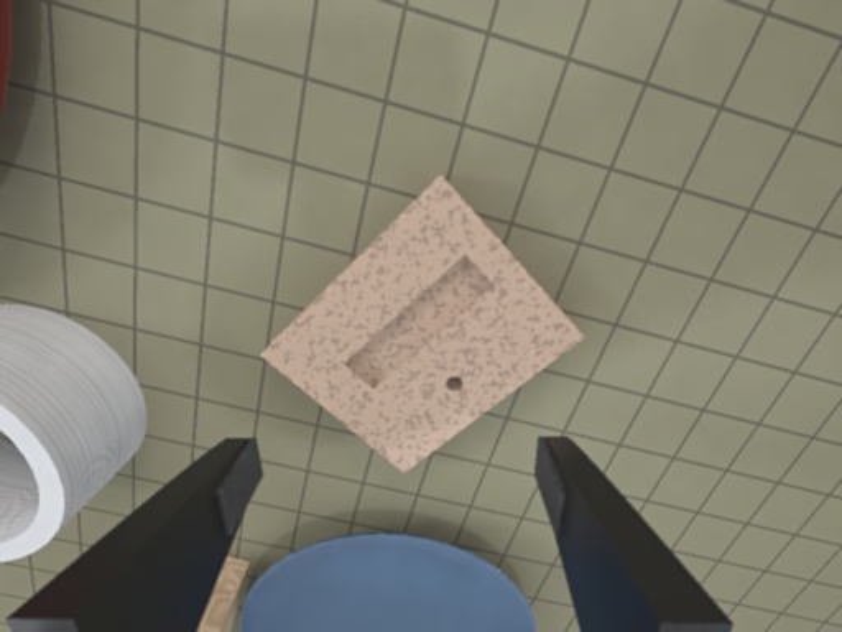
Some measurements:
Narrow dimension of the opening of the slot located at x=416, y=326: 0.7 in
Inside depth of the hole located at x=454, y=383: 0.3 in
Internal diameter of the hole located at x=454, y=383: 0.3 in
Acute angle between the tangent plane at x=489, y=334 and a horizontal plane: 0 deg
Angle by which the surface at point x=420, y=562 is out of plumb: 90 deg
